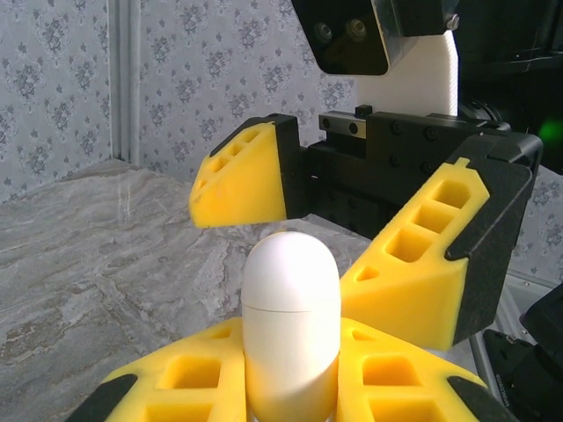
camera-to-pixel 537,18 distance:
167mm
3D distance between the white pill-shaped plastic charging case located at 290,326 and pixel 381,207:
123mm
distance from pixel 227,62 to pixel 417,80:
569mm
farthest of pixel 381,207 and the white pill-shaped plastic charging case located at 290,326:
pixel 381,207
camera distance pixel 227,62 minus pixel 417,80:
496mm
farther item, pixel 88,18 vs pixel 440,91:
pixel 88,18
